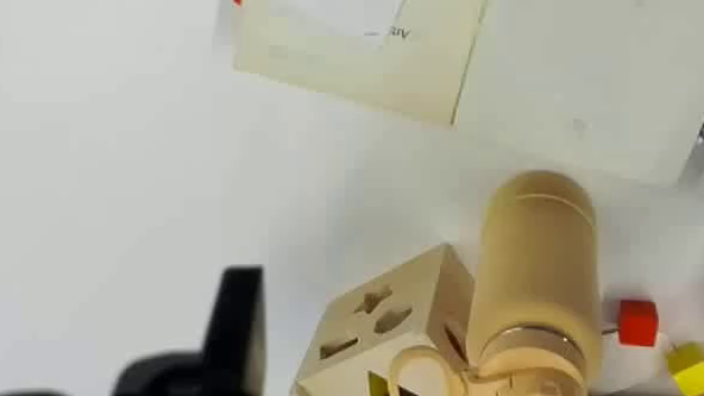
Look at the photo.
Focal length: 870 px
Question: Looking at this photo, what's the depth of the surface at 50,369?
[A] 96.3 cm
[B] 13.7 cm
[C] 26.3 cm
[D] 50.3 cm
Answer: [A]

Question: Looking at this photo, what's the depth of the surface at 678,264?
[A] 18.2 cm
[B] 152.5 cm
[C] 37.0 cm
[D] 75.1 cm
Answer: [D]

Question: Looking at this photo, what's the depth of the surface at 542,352?
[A] 56.3 cm
[B] 17.8 cm
[C] 31.7 cm
Answer: [A]

Question: Looking at this photo, what's the depth of the surface at 478,30?
[A] 37.8 cm
[B] 65.5 cm
[C] 113.6 cm
Answer: [B]

Question: Looking at this photo, what's the depth of the surface at 598,24?
[A] 40.2 cm
[B] 63.5 cm
Answer: [B]

Question: Looking at this photo, what's the depth of the surface at 315,280?
[A] 83.3 cm
[B] 38.1 cm
[C] 17.4 cm
[D] 182.1 cm
Answer: [A]

Question: Find the real distance, not the image one, between the surface at 315,280 and the surface at 678,264.
[A] 59.6 cm
[B] 32.4 cm
Answer: [B]

